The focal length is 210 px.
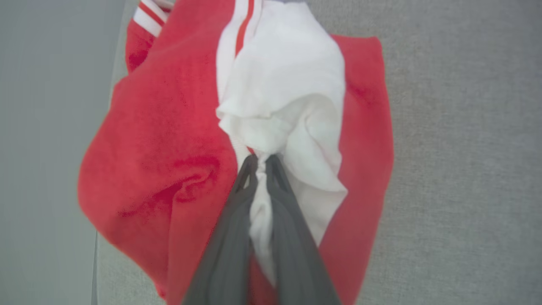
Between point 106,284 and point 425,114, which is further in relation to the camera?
point 106,284

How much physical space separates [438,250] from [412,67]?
0.14 meters

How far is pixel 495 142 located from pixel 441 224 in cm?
7.1

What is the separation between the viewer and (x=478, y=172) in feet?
0.46

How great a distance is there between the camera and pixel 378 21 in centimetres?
15.6

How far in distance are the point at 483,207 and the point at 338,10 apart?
18.2 centimetres

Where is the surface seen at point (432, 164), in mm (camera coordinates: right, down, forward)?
(118, 14, 144)

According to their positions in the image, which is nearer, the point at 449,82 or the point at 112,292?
the point at 449,82

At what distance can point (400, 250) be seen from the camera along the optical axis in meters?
0.15

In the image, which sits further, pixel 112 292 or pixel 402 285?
pixel 112 292

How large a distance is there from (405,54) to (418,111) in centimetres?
4.4

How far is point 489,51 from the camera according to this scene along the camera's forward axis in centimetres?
14.5

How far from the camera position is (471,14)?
14.9 centimetres

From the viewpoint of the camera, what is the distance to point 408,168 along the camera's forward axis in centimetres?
14.6

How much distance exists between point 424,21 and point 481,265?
186 mm

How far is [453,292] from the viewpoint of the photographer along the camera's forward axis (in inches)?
5.55

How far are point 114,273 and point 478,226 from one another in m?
0.31

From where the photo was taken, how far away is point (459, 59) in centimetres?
14.6

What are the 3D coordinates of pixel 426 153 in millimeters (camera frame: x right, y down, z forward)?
(113, 5, 145)

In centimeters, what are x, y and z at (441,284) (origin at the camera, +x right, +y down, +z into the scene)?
(12.7, 10.1, 14.2)

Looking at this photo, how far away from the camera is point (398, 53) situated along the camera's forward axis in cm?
15.2
